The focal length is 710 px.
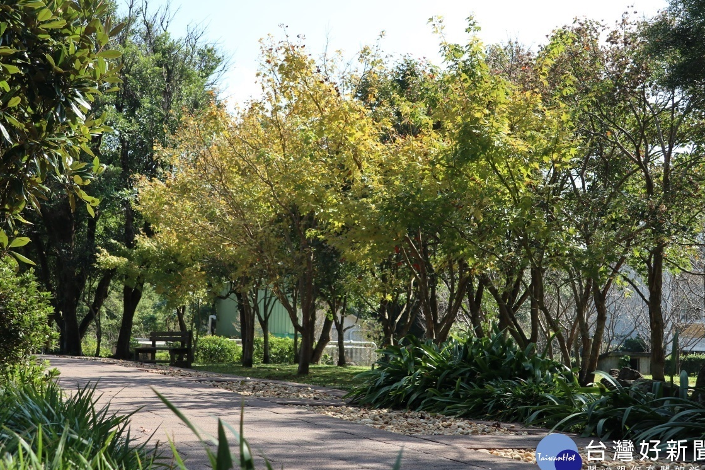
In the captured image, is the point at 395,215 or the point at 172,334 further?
the point at 172,334

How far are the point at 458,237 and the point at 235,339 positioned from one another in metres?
22.8

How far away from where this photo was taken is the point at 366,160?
12071 millimetres

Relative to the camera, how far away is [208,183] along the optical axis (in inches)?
639

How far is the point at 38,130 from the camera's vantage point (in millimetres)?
5496

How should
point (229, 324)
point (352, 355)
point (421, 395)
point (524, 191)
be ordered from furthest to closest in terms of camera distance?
point (229, 324), point (352, 355), point (524, 191), point (421, 395)

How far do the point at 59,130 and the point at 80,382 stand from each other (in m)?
5.83

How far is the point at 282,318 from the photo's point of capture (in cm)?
4099

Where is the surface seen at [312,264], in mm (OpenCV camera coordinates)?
(-911, 672, 16369)

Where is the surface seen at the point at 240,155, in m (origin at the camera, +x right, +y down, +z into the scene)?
(-2.31, -1.63, 14.68)

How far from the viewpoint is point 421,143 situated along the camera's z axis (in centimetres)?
1182

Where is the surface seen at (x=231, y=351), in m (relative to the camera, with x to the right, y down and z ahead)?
(-4.63, 4.45, 27.26)

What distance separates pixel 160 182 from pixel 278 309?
21281 mm

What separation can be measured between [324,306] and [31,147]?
58.7 feet

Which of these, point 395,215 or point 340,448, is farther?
point 395,215

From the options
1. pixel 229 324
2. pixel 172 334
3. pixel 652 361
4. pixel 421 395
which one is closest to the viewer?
pixel 421 395

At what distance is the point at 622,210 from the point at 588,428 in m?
6.30

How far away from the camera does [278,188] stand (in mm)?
14581

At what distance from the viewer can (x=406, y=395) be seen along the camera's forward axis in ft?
28.8

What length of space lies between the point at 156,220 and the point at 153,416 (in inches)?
555

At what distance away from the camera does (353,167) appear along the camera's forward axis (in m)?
11.9

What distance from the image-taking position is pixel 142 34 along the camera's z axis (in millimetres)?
26998

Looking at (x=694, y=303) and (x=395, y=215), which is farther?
(x=694, y=303)
